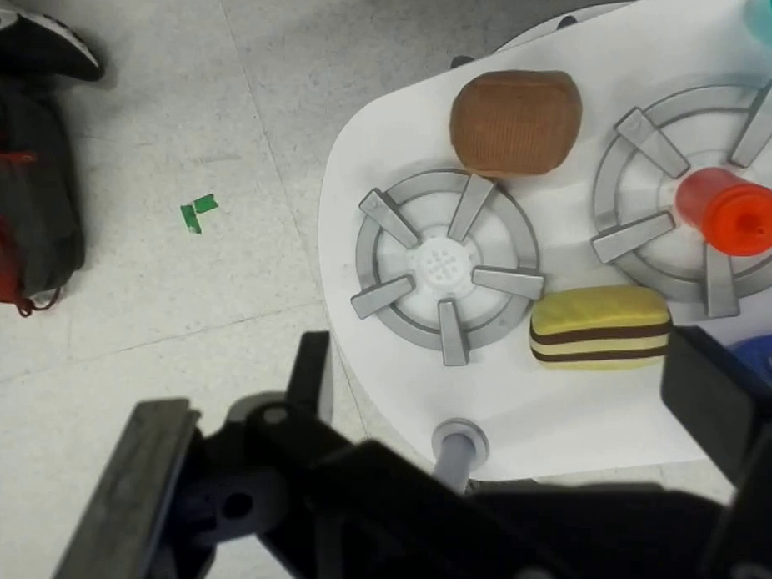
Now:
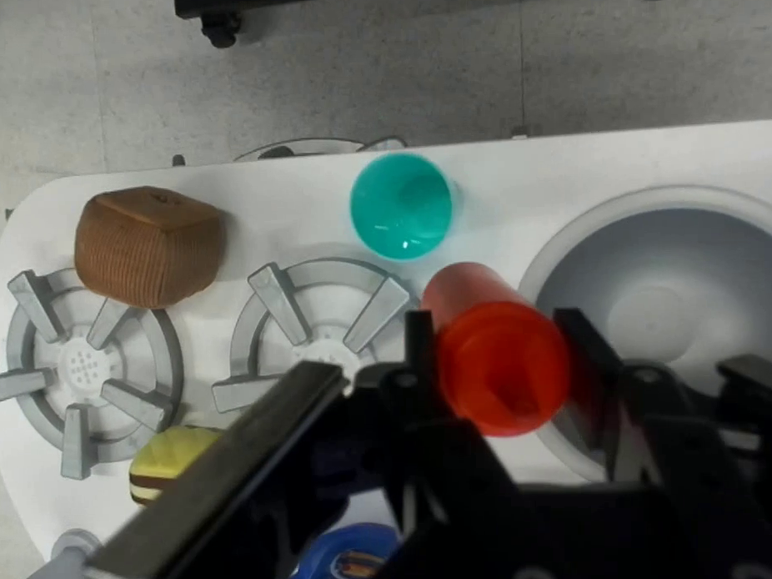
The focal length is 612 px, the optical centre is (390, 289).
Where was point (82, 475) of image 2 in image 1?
[465, 360]
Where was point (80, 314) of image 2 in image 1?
[423, 220]
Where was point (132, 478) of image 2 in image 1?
[540, 339]
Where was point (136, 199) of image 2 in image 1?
[510, 74]
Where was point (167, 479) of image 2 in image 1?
[581, 330]
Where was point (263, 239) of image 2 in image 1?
[606, 95]
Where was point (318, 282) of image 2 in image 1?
[675, 117]
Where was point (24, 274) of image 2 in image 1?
[374, 192]
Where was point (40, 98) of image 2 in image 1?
[188, 92]
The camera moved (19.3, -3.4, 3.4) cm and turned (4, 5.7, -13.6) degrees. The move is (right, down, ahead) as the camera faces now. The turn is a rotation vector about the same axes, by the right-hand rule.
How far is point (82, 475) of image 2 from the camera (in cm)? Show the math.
In image 1: (465, 360)
Lens distortion: small
Without the rotation = (465, 360) rotated by (-4, -5.7, 13.6) degrees = (381, 411)
Shift in x = 381 − 82 = 299 px
Pixels from centre = 381 − 390 = -9 px
Depth = (focal length × move right − pixels from centre × move ahead) / shift = (612 × 19.3 − (-9) × 3.4) / 299 = (11811.6 − (-30.6)) / 299 = 11842.2 / 299 = 39.6 cm
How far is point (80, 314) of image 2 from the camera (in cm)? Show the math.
In image 1: (423, 220)
Lens distortion: small
Without the rotation = (423, 220) rotated by (-4, -5.7, 13.6) degrees = (373, 265)
Shift in x = 373 − 80 = 293 px
Pixels from centre = 373 − 390 = -17 px
Depth = (focal length × move right − pixels from centre × move ahead) / shift = (612 × 19.3 − (-17) × 3.4) / 293 = (11811.6 − (-57.8)) / 293 = 11869.4 / 293 = 40.5 cm
